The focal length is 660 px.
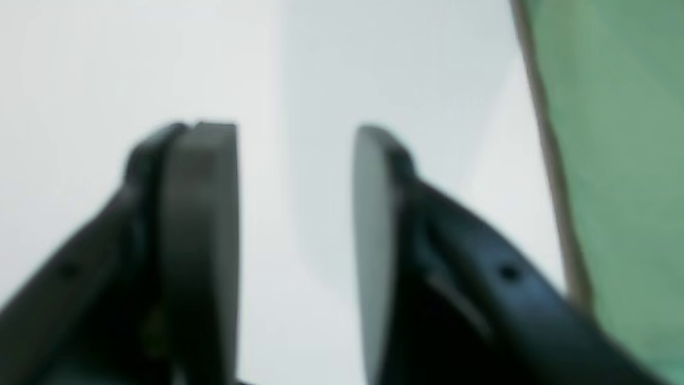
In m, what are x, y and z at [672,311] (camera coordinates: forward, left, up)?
(0.319, -0.153, -0.056)

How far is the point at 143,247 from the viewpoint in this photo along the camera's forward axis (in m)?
0.087

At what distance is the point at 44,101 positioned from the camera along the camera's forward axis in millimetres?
230

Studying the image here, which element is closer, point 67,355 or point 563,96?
point 67,355

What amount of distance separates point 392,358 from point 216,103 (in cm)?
18.5

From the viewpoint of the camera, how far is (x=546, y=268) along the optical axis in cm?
30.6

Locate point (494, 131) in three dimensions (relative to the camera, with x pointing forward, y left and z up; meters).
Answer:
(0.323, -0.071, 0.028)

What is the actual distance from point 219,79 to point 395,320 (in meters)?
0.194

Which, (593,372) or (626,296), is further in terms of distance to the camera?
(626,296)

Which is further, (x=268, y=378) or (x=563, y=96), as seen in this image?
(x=563, y=96)

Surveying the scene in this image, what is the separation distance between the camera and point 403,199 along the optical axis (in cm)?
9.2

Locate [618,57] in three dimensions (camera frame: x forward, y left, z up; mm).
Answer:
(371, -147, 72)

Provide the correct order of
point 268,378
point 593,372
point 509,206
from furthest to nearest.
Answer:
point 509,206 → point 268,378 → point 593,372

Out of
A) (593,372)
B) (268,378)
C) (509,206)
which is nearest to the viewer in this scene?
(593,372)

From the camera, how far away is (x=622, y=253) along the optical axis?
12.65 inches

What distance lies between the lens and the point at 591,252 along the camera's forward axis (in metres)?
0.315

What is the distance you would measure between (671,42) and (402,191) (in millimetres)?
360

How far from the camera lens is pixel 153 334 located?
0.301 feet

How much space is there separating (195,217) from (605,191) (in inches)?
11.30

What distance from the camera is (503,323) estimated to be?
0.074m

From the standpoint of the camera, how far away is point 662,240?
33.4 cm

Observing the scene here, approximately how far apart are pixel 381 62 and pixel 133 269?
237mm

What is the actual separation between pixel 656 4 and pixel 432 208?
1.210 ft
